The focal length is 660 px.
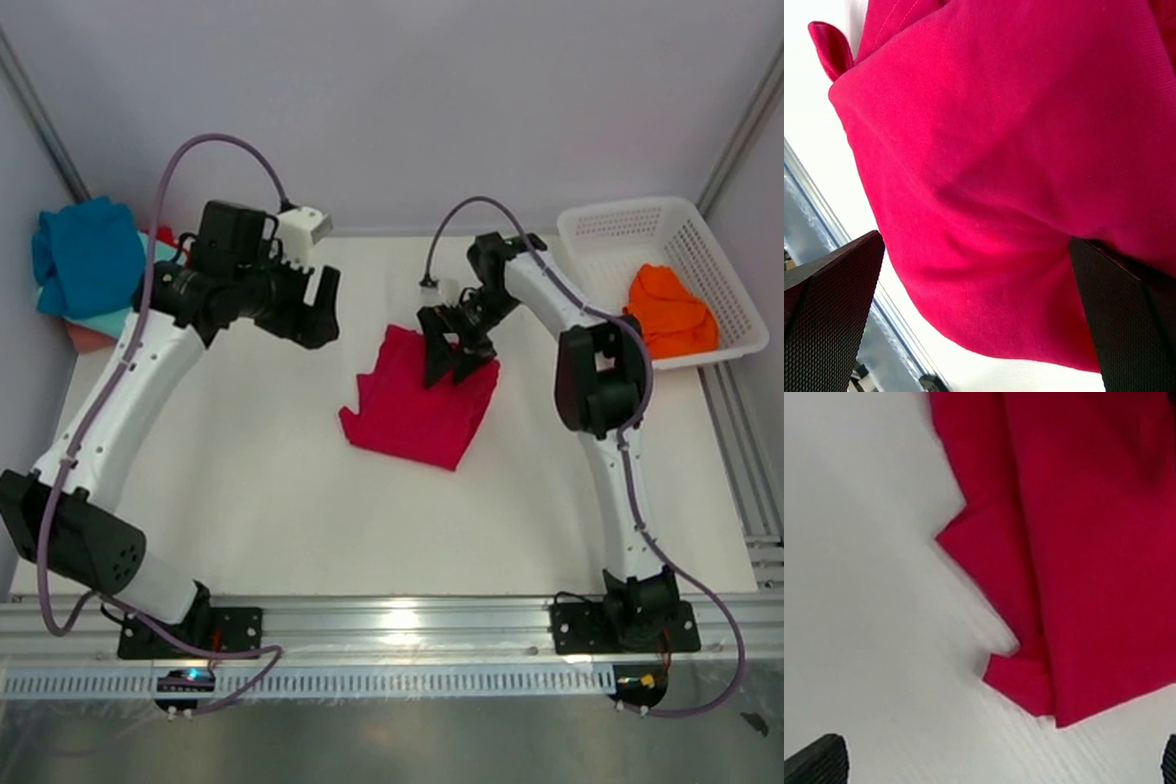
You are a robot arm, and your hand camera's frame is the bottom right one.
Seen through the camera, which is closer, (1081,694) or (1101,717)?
(1081,694)

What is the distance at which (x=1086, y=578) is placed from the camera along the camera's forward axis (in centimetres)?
36.8

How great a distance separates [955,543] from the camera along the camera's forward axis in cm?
38.3

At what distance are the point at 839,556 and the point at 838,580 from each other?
1.4 centimetres

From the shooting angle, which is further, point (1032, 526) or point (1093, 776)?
point (1093, 776)

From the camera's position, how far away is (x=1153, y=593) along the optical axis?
371 millimetres

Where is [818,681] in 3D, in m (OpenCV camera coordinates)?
(-0.095, 0.055, 0.389)

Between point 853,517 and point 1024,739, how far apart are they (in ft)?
0.55

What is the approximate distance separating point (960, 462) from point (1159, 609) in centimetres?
14.1

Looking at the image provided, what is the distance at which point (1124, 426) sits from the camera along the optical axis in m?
0.37

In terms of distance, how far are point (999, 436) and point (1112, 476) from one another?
0.222 ft

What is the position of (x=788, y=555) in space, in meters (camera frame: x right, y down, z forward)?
(-0.111, -0.018, 0.393)

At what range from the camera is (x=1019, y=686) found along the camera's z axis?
37.6 cm

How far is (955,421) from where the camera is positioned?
0.39 m

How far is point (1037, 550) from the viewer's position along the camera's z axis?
364mm

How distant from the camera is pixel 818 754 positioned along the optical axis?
5.01 inches

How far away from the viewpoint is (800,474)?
0.40m

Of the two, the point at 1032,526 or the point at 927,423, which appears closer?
the point at 1032,526

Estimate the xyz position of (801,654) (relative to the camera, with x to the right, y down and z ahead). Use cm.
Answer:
(-10.4, 3.9, 38.9)

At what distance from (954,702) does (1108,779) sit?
0.357 ft
